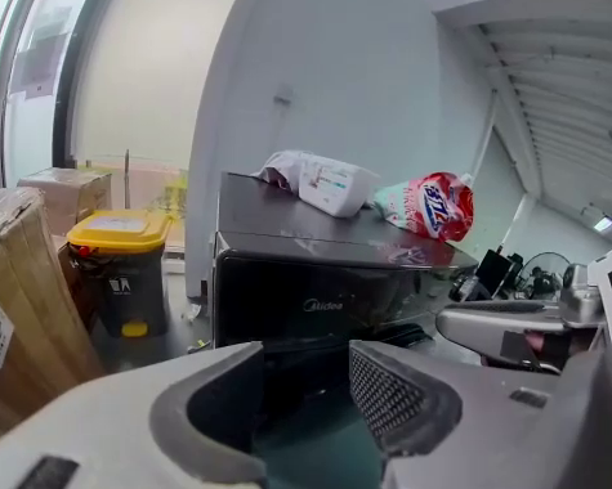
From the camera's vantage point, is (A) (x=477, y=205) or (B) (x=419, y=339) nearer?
(B) (x=419, y=339)

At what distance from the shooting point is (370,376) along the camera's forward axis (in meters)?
0.07

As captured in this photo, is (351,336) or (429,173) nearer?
(351,336)

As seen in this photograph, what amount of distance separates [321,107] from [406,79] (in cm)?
68.1

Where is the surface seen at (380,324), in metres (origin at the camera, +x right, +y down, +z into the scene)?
(0.105, 0.113, 0.249)

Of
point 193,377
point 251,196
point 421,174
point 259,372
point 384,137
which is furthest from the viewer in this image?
point 421,174

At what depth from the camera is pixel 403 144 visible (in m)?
1.17

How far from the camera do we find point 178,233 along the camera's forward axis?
1.18 m

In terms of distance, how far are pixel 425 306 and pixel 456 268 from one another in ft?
0.33

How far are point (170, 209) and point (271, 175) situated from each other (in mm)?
987

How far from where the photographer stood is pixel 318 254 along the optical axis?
18.3cm

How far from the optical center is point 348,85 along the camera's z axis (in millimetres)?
883

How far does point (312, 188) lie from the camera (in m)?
0.38

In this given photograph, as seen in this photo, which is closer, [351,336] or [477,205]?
[351,336]

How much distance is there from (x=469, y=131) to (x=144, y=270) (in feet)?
8.46

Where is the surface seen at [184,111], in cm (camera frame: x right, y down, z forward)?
(-68.8, -76.4, 87.0)

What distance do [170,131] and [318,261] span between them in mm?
1266

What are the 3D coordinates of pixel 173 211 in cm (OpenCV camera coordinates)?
(-85.4, -21.4, 109.8)

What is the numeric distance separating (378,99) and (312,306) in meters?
1.30

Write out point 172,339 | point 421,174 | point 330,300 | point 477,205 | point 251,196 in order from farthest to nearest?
point 477,205
point 421,174
point 172,339
point 251,196
point 330,300

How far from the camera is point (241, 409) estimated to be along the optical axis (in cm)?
8.2

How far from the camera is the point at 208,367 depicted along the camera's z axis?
0.07 meters

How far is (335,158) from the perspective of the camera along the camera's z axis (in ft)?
3.44
